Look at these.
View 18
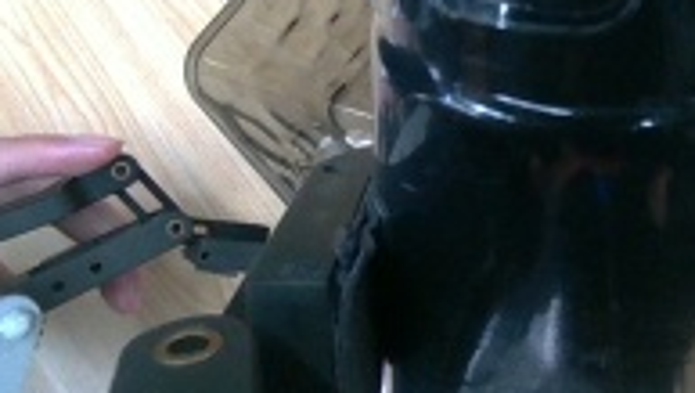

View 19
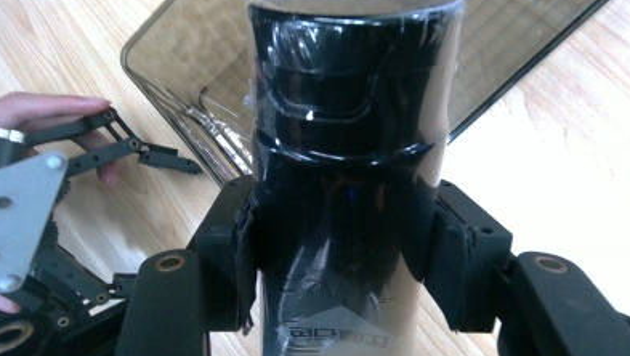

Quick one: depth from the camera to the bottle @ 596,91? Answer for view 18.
About 2.4 in.

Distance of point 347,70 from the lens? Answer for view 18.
About 10.9 in.

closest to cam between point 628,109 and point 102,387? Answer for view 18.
Point 628,109.

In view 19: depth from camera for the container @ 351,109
About 2.4 in.

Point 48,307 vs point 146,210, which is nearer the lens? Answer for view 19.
Point 48,307.

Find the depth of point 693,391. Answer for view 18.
About 2.8 in.

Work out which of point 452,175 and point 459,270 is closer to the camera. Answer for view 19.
Point 459,270.

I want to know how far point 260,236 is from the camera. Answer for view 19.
About 3.2 in.

